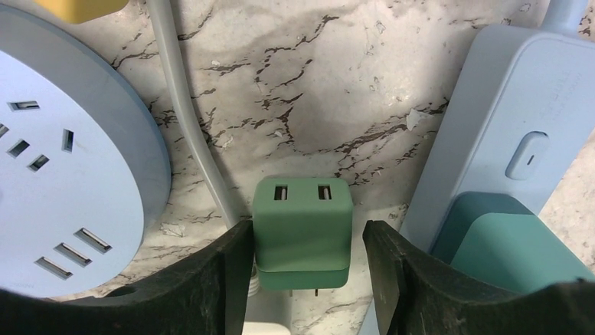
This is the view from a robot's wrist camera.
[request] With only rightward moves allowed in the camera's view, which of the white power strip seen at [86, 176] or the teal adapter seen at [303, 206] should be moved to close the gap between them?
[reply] the white power strip
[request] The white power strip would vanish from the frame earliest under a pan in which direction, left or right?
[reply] right
